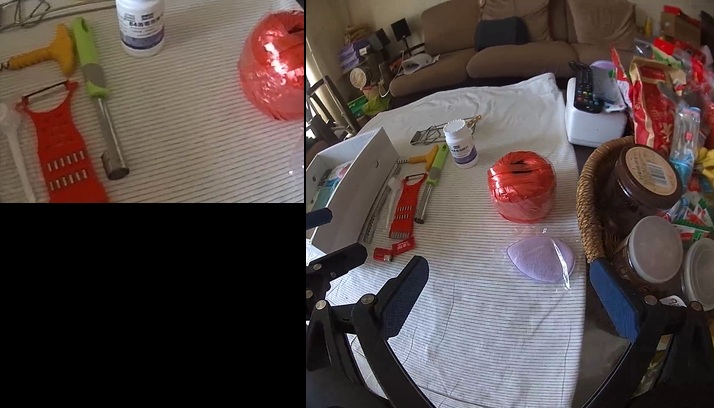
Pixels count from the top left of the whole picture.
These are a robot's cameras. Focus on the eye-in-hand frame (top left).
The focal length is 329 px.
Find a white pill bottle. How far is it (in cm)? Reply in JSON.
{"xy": [140, 10], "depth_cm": 29.7}
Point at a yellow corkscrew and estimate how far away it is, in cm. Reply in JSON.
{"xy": [45, 53], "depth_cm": 33.8}
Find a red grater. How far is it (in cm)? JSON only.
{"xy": [66, 153], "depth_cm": 27.9}
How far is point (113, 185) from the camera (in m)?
0.276
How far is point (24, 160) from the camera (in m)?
0.277
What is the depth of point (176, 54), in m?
0.360
